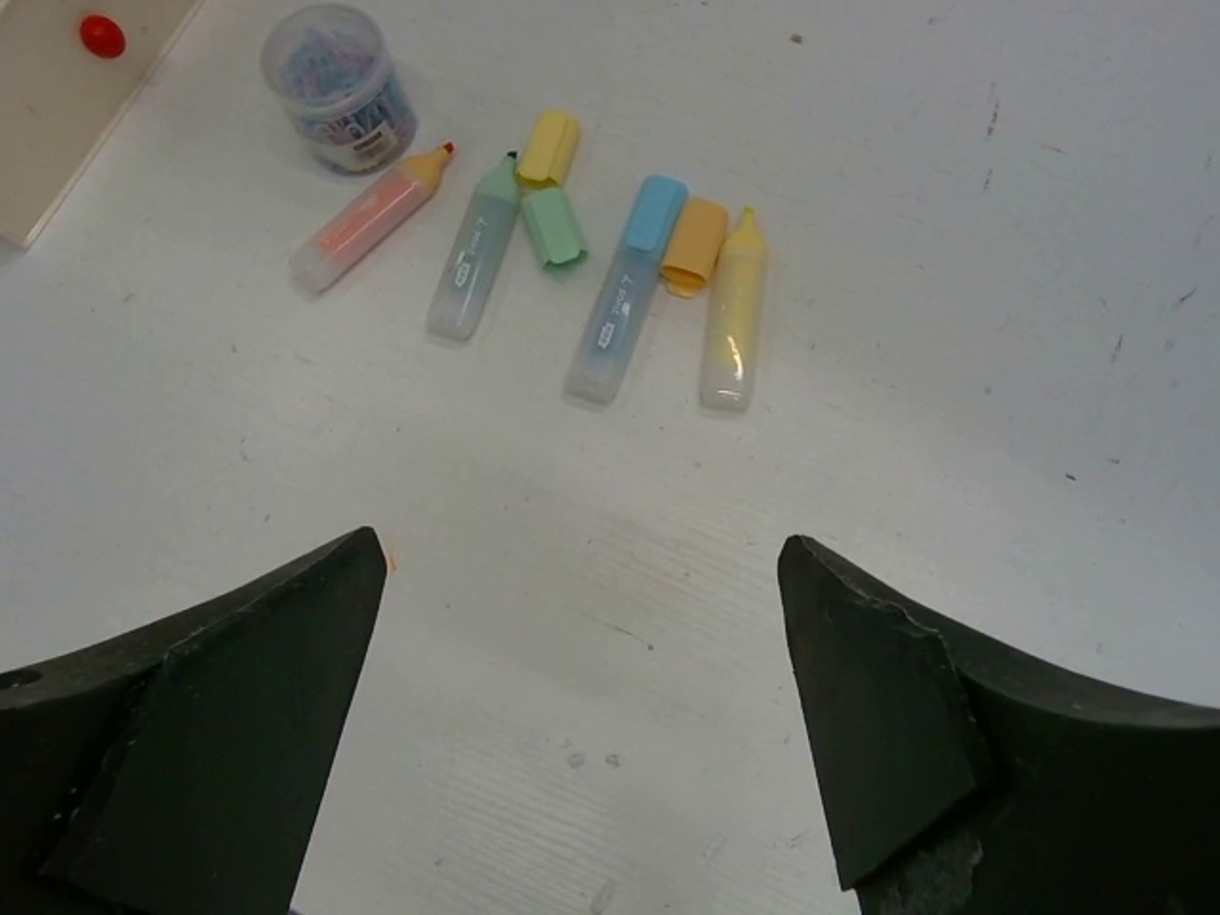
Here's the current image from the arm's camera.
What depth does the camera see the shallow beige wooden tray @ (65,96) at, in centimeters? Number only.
37.7
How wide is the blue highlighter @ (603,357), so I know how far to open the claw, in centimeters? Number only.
2.4
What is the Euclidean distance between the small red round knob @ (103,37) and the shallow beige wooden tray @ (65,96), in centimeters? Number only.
3.6
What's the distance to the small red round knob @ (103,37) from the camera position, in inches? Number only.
14.7
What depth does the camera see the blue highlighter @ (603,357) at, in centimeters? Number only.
34.4
